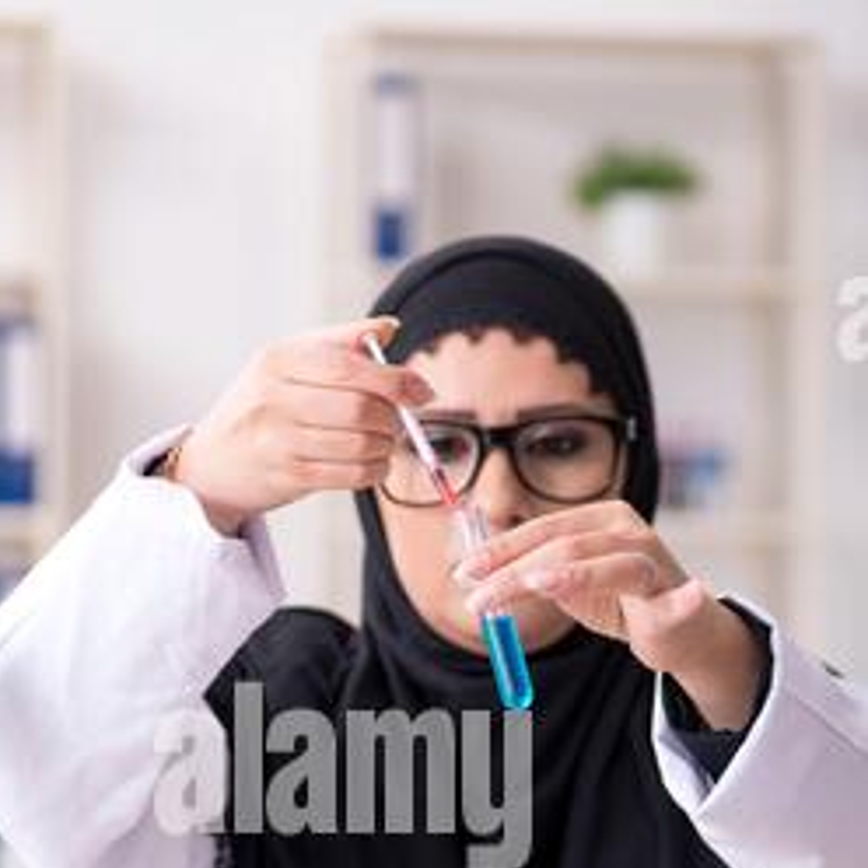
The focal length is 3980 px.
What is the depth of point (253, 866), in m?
2.281
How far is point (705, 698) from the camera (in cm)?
207.2
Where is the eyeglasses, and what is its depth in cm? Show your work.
Pixel: (530, 453)
Edges: (390, 470), (635, 439)
Apparent size = √((635 − 390)² + (470 − 439)²) = 247 px
Real size ≈ 14.3 cm
Depth = focal length × real size ÷ apparent size = 3980 × 14.3 ÷ 247 = 230.4 cm
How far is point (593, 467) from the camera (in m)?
2.310
